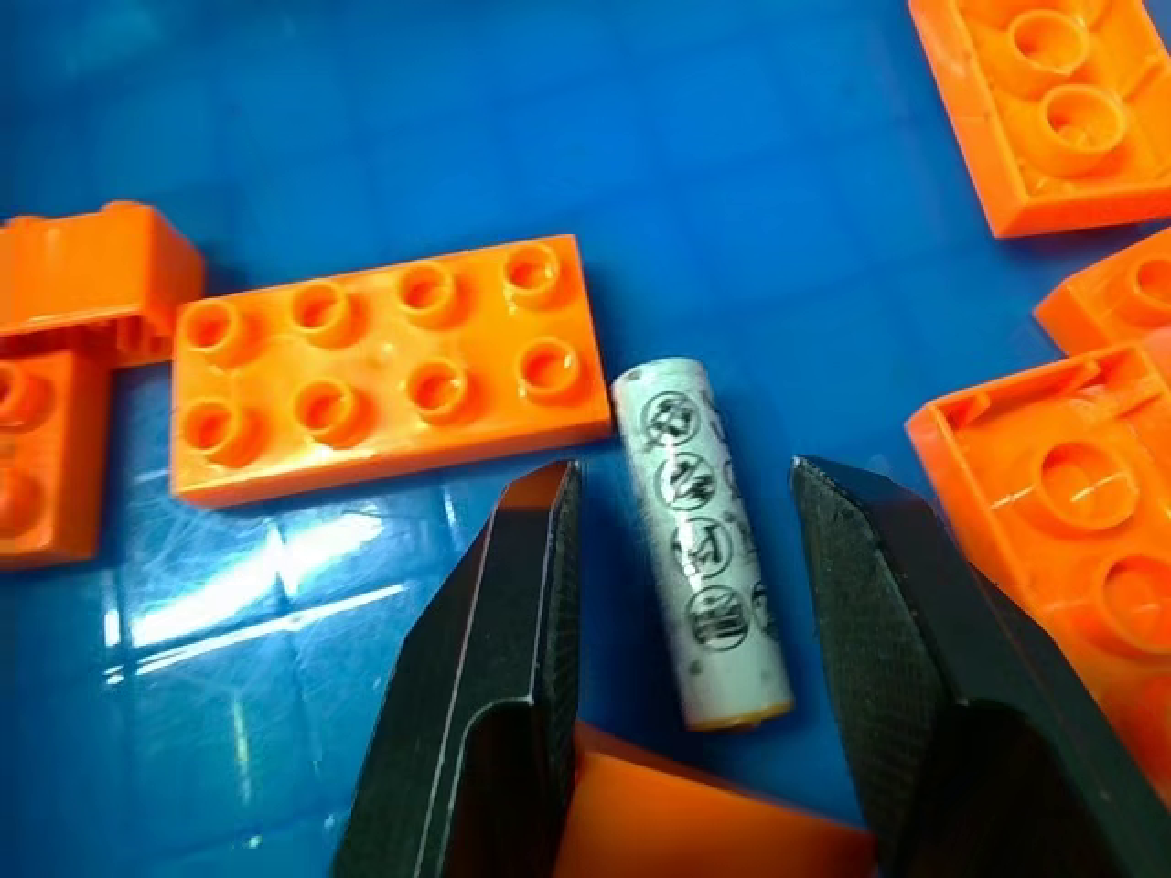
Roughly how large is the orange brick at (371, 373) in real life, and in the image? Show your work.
Actual size ≈ 6.1 cm
Opposite edges: (175, 409), (593, 334)
Apparent size = √((593 - 175)² + (409 - 334)²) = 425 px
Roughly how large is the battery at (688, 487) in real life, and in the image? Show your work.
Actual size ≈ 4.9 cm
Opposite edges: (660, 359), (742, 725)
Apparent size = √((742 - 660)² + (725 - 359)²) = 375 px
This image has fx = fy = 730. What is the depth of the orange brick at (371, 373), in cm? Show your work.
Distance from the camera = focal length · actual size / apparent size = 730 · 6.1 / 425 = 10.5 cm
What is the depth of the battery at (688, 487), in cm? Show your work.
Distance from the camera = focal length · actual size / apparent size = 730 · 4.9 / 375 = 9.5 cm
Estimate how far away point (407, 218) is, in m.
0.125
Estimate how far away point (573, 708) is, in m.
0.085
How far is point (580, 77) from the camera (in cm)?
13.2
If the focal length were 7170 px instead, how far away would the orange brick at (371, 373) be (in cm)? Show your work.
Distance from the camera = focal length · actual size / apparent size = 7170 · 6.1 / 425 = 102.9 cm
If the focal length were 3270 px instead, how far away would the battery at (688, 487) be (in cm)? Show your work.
Distance from the camera = focal length · actual size / apparent size = 3270 · 4.9 / 375 = 42.7 cm
